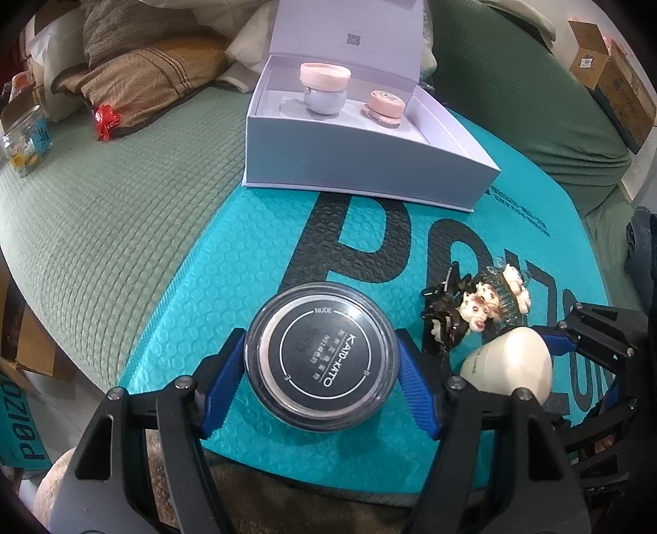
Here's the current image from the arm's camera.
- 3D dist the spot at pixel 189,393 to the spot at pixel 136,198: 18.1 cm
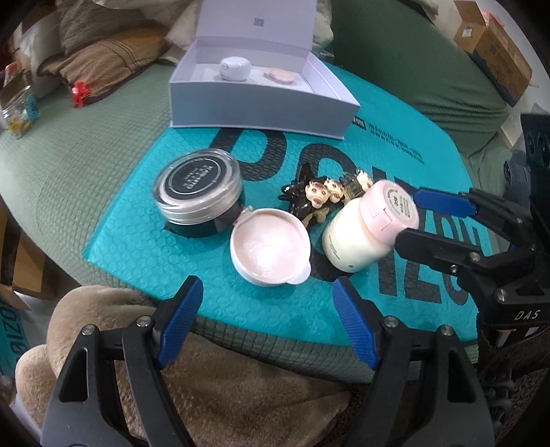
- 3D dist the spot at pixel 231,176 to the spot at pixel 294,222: 5.9 cm
